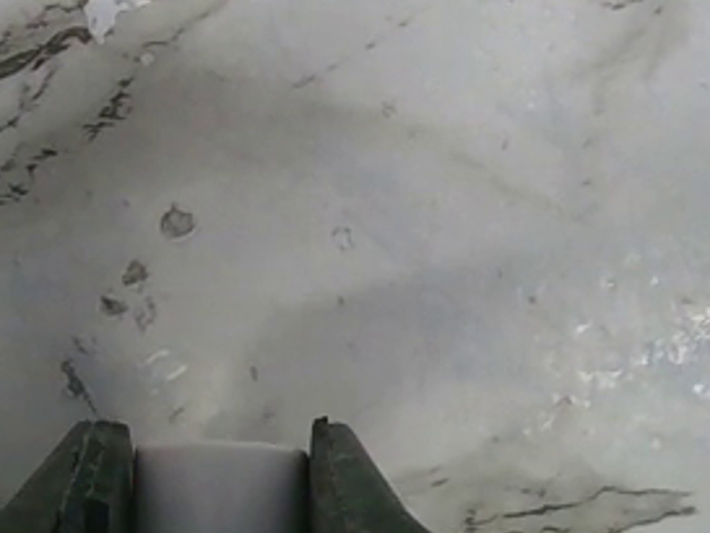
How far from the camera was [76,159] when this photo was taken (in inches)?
7.56

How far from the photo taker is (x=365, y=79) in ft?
0.613

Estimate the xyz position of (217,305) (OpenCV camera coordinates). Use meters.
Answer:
(-0.024, 0.007, 0.197)

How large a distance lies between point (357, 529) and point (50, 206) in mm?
112

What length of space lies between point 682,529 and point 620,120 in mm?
73

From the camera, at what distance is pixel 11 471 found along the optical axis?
0.206 meters

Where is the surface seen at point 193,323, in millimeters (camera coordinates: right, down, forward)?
(-29, 10, 198)

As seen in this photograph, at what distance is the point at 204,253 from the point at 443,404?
0.049m

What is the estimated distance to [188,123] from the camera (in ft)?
0.623

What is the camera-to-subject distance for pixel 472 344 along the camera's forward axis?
196 mm

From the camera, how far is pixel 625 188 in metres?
0.189

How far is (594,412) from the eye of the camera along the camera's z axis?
0.648ft

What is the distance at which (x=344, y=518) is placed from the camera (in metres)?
0.104

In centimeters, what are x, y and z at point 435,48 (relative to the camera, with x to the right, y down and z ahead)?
(1.3, -3.5, 18.5)

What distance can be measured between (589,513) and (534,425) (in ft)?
0.063

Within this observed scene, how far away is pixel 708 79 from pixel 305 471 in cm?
9.6

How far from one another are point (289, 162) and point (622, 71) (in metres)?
0.056

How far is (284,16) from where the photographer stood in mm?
185
